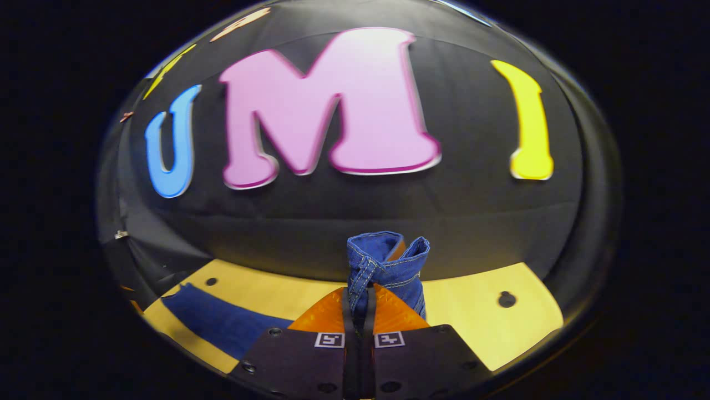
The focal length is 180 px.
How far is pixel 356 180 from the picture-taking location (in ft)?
0.882

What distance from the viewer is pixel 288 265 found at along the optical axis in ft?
1.287

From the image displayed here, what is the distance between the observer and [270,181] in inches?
10.90

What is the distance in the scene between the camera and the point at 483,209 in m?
0.275

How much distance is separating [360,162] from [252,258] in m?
0.400

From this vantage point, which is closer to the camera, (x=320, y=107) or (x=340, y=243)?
(x=320, y=107)

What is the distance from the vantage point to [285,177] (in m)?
0.272

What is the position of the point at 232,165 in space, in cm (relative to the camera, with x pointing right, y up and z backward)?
(-23.0, 8.1, -26.6)

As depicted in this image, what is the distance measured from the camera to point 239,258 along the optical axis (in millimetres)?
417

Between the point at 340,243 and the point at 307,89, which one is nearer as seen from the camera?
the point at 307,89

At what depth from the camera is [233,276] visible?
386 mm

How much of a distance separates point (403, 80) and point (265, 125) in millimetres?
226

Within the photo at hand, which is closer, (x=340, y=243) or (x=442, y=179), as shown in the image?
(x=442, y=179)

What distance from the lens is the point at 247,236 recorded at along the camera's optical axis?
355mm

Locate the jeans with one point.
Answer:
(383, 258)

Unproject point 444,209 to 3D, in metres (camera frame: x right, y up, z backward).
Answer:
(0.153, -0.011, -0.283)

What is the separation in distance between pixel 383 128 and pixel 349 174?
0.092 m

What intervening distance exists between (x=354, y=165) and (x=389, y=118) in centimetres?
9.4
